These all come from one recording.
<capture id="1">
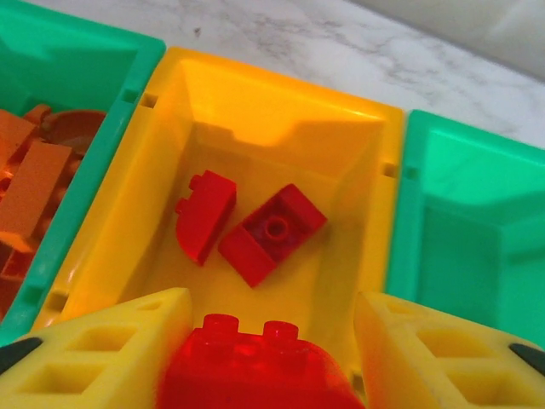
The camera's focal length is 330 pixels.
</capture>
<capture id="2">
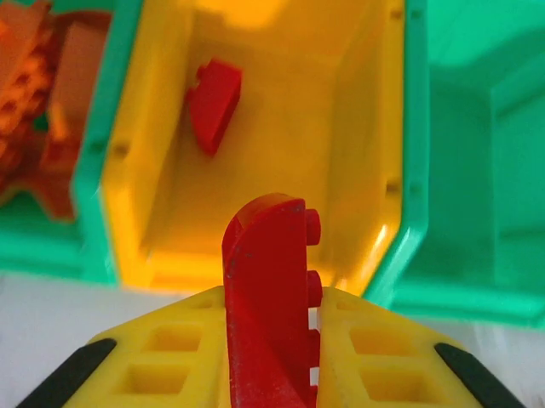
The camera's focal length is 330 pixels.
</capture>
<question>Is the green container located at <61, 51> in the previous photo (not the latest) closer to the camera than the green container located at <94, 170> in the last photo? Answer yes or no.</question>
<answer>No.</answer>
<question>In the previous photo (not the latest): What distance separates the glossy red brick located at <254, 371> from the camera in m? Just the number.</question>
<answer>0.066</answer>
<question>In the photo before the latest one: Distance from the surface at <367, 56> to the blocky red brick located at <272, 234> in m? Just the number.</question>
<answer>0.173</answer>
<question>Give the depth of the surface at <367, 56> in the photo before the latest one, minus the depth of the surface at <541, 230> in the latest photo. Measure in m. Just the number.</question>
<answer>0.068</answer>
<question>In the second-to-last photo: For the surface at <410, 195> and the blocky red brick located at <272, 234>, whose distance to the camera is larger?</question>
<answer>blocky red brick located at <272, 234></answer>
